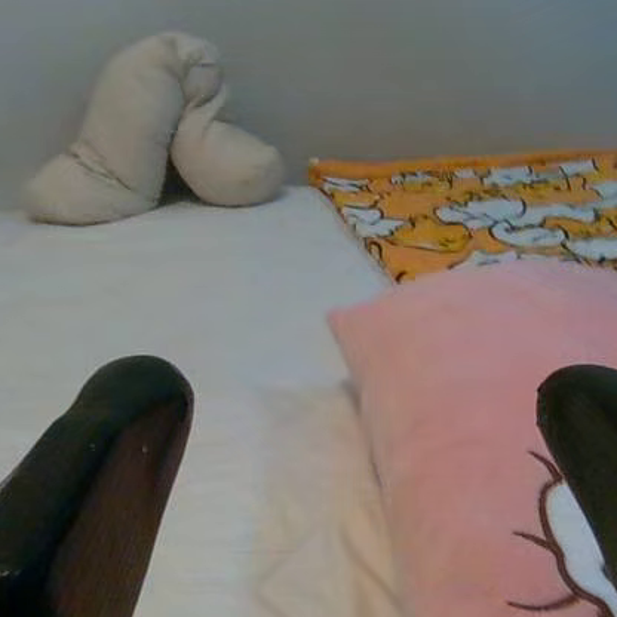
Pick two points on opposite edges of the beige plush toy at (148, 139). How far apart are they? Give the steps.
Actual size ≈ 27.0 cm
Edge pixels: (136, 45), (156, 203)
Size in the image = √((156 − 136)² + (203 − 45)²) = 159 px
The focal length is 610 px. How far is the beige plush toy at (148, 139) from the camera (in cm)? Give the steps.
Distance from the camera = focal length × actual size / size in the image = 610 × 27.0 / 159 = 103.6 cm
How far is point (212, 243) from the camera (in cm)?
92.3
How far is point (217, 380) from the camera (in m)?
0.567
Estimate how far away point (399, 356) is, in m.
0.378
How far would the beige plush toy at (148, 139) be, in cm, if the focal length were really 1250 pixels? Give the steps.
Distance from the camera = focal length × actual size / size in the image = 1250 × 27.0 / 159 = 212.3 cm
